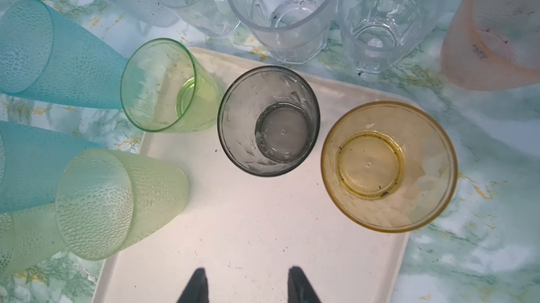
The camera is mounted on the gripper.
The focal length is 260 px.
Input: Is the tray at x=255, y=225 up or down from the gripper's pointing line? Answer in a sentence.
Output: For pointing at the tray at x=255, y=225, the required vertical shift in the gripper frame is down.
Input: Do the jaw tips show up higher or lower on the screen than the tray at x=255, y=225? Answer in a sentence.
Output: In the photo, the jaw tips appear lower than the tray at x=255, y=225.
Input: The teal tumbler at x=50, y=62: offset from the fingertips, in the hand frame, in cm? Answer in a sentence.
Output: Along the gripper's own axes, the teal tumbler at x=50, y=62 is offset from the fingertips by 15.4 cm to the left, 4.0 cm up and 15.0 cm forward.
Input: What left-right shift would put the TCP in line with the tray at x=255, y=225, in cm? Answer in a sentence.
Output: The side-to-side move that centers the gripper on the tray at x=255, y=225 is 1.1 cm to the right.
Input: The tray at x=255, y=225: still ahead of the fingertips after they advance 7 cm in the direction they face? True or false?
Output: true
